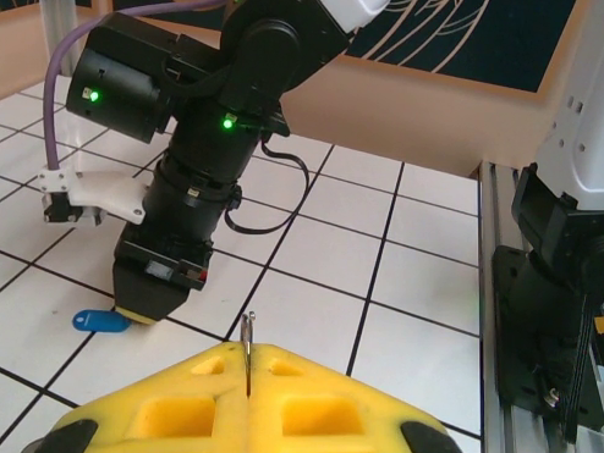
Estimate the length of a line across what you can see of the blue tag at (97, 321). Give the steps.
Actual size ≈ 4.6 cm
Opposite edges: (72, 321), (130, 321)
Size in pixels = 130 - 72 = 58 px
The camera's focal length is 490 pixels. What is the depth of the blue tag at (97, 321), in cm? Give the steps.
Distance from the camera = focal length × actual size / size in pixels = 490 × 4.6 / 58 = 38.9 cm
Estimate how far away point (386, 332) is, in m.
0.417
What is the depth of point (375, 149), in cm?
75.3
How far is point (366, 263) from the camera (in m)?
0.491
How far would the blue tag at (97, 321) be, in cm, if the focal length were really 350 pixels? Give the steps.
Distance from the camera = focal length × actual size / size in pixels = 350 × 4.6 / 58 = 27.8 cm
